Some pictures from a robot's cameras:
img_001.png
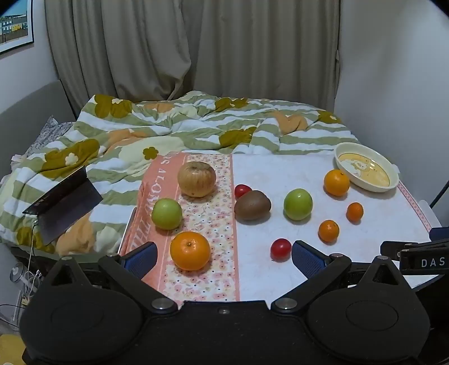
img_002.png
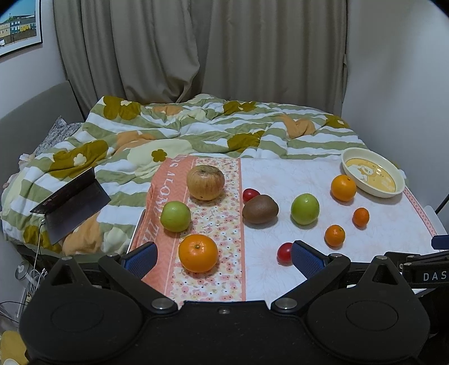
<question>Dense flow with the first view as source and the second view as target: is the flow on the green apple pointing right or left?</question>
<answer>left</answer>
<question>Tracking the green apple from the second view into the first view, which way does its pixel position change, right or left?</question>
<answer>right</answer>
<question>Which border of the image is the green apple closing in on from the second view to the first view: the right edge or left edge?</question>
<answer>right edge</answer>
